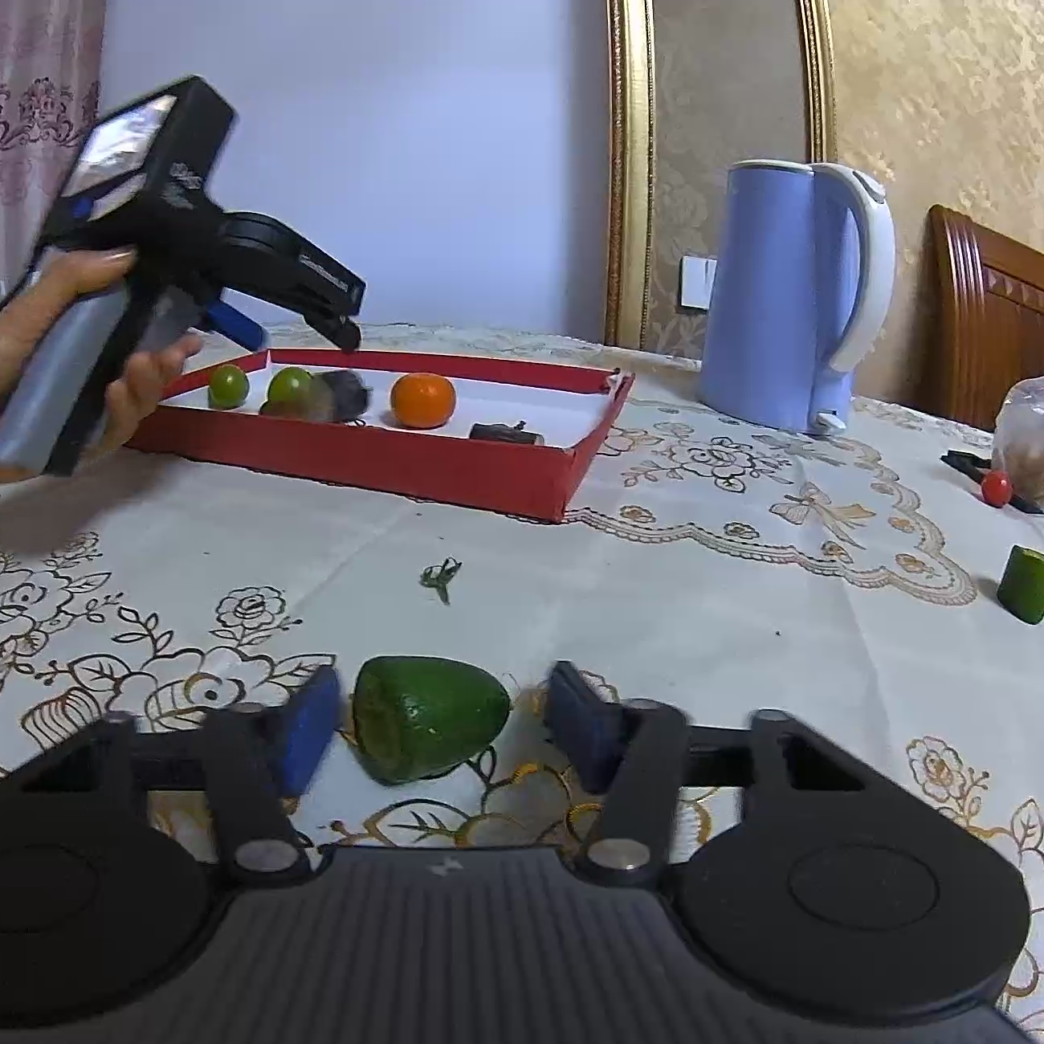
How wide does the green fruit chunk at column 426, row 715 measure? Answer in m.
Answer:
My estimate is 0.04 metres.
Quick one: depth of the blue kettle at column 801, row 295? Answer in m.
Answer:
I'd say 0.39 metres.
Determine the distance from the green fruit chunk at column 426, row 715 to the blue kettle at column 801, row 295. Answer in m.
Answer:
0.46 metres or so.
